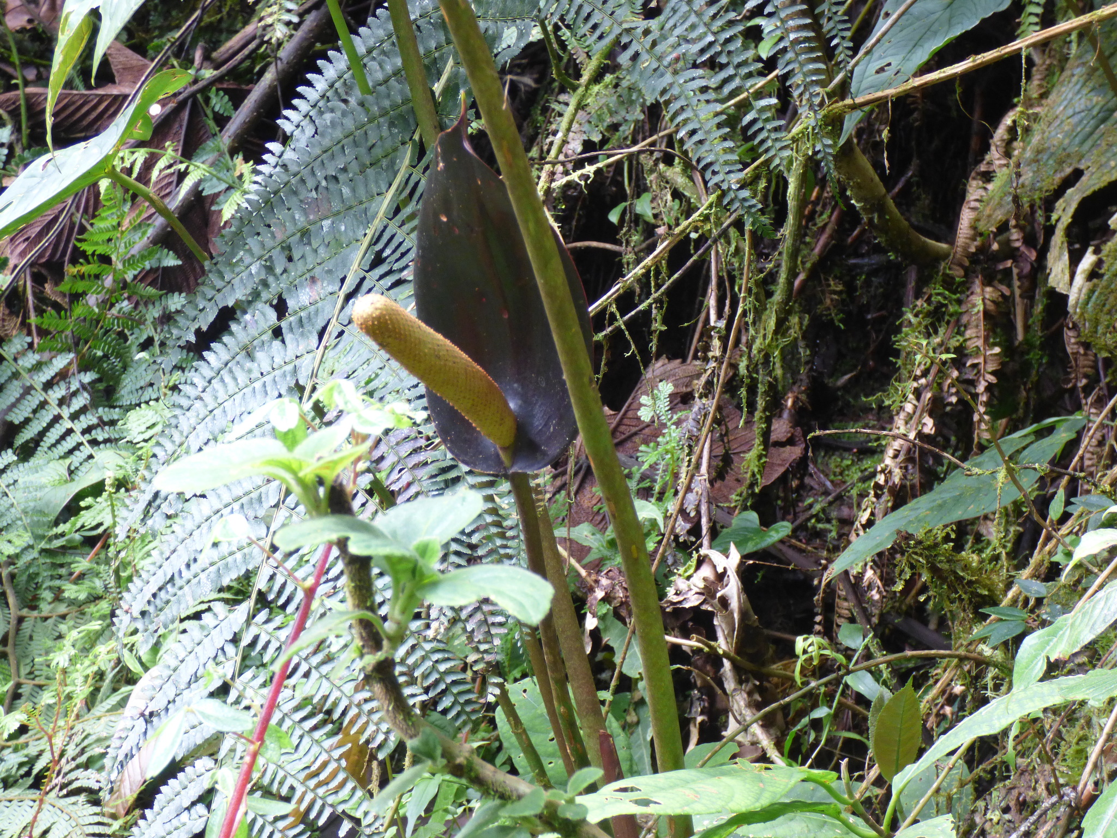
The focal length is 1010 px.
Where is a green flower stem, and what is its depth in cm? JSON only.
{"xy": [548, 621], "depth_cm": 76.6}
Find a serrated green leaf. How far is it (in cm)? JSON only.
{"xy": [698, 791], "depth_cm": 63.9}
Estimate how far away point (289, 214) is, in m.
1.089
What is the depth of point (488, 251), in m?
0.749
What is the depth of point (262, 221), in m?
1.093
